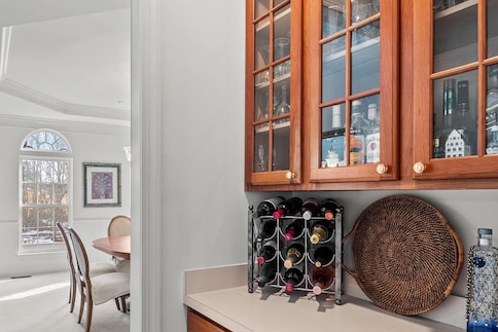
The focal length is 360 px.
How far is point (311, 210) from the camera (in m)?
1.530
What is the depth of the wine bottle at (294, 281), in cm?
156.0
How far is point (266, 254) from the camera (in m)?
1.618
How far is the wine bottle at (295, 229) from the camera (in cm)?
155.5
